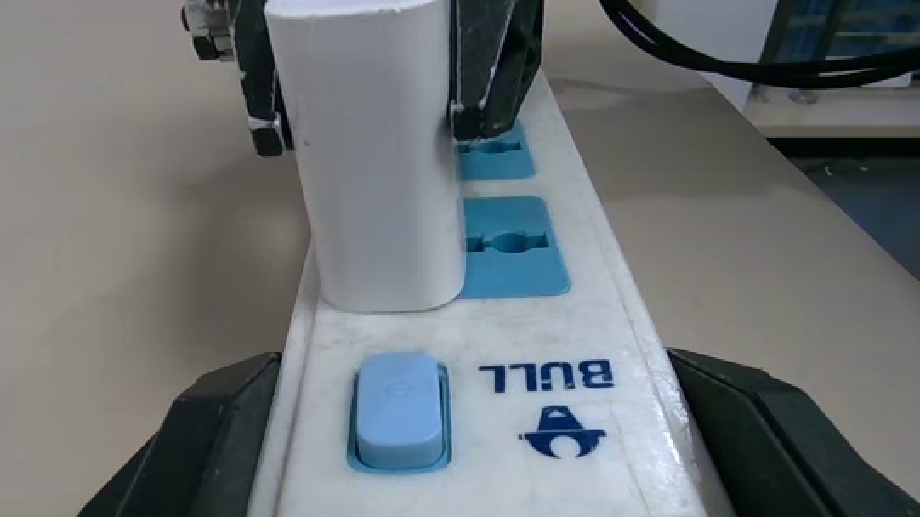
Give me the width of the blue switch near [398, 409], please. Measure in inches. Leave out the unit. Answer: 0.5
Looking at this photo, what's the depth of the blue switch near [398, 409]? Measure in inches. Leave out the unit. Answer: 3.3
